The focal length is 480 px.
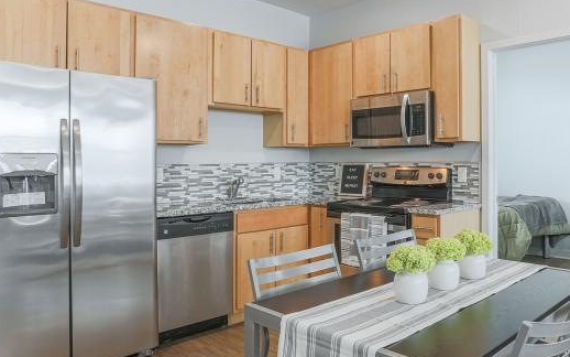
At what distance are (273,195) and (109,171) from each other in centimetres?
204

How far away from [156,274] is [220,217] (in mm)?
651

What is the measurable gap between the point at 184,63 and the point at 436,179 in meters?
2.20

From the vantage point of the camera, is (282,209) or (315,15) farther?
(315,15)

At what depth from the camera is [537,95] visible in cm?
594

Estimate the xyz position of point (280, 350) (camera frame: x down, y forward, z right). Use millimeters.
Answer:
(536, 1510, -13)

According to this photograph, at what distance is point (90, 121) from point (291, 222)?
1840 millimetres

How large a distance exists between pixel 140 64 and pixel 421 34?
7.01 ft

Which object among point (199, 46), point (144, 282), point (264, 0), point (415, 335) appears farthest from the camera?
point (264, 0)

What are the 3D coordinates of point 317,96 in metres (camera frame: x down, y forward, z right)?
(-0.78, 4.56, 0.32)

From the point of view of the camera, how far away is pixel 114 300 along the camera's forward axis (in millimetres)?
2989

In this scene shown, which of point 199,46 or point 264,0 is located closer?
point 199,46

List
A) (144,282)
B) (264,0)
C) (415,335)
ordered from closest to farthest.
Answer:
(415,335) < (144,282) < (264,0)

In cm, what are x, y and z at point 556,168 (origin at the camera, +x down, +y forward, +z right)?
(-13, 573, 338)

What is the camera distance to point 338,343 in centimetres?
134

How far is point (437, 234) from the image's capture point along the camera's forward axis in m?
3.26

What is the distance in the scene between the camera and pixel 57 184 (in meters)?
2.75

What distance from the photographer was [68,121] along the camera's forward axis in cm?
277

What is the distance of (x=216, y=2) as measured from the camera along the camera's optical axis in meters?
4.31

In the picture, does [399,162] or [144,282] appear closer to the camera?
[144,282]

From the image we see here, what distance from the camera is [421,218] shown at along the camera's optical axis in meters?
3.36

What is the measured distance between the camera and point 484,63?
143 inches

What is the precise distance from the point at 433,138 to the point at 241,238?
1.69 metres
